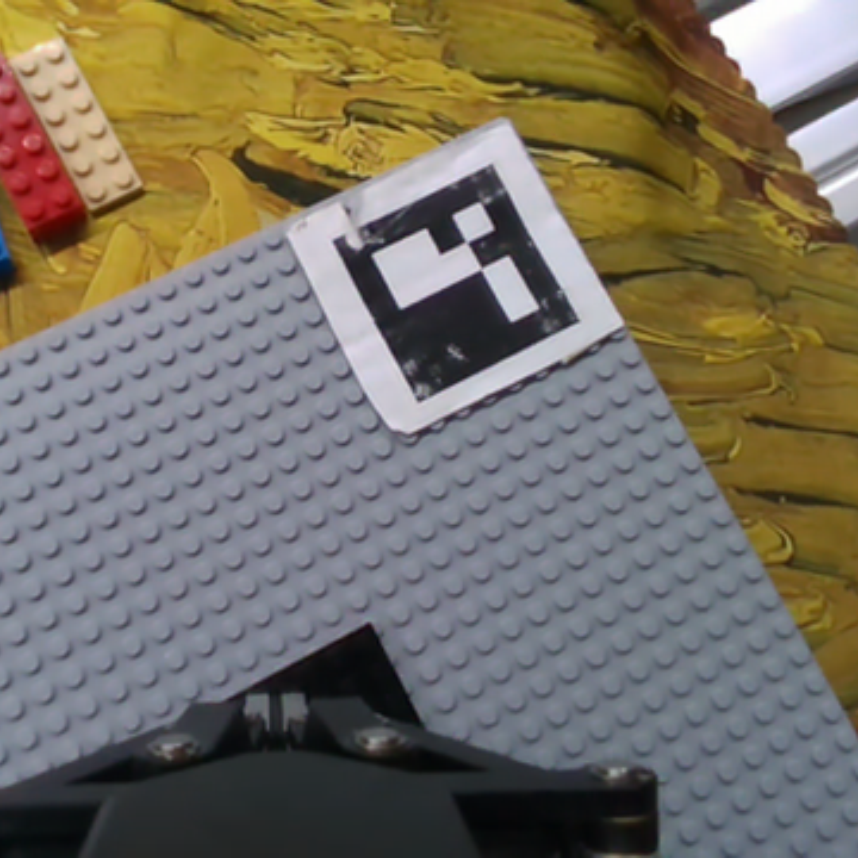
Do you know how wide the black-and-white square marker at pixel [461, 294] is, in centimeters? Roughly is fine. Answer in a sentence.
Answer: Edge to edge, the black-and-white square marker at pixel [461, 294] spans 7 cm.
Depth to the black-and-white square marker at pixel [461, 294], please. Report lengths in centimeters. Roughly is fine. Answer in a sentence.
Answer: The distance from the camera to the black-and-white square marker at pixel [461, 294] is 29 cm.
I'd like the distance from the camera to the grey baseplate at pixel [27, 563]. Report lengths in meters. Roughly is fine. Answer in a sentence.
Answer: From the viewpoint of this photo, the grey baseplate at pixel [27, 563] is 0.27 m away.
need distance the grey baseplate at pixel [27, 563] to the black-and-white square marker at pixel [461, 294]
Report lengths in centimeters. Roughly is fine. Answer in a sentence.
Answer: The actual distance between the grey baseplate at pixel [27, 563] and the black-and-white square marker at pixel [461, 294] is close to 13 cm.
